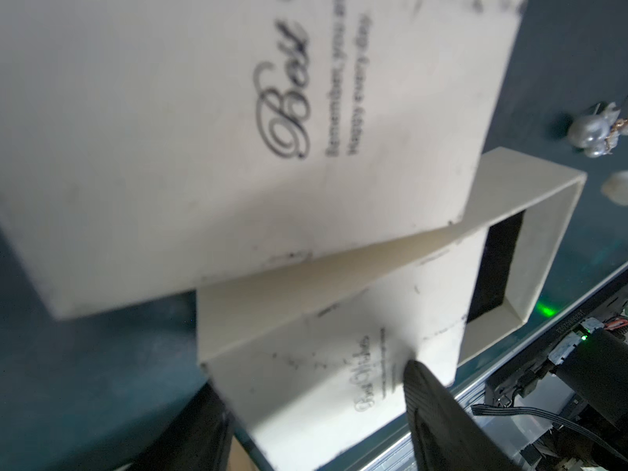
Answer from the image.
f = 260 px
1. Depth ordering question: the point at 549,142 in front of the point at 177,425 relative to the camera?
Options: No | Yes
No
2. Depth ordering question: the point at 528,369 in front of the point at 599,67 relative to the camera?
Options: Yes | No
No
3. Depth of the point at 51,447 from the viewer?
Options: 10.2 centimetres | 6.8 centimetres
10.2 centimetres
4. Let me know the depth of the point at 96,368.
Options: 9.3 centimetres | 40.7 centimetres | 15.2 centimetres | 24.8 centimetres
9.3 centimetres
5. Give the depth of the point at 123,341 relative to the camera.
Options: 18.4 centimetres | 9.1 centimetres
9.1 centimetres
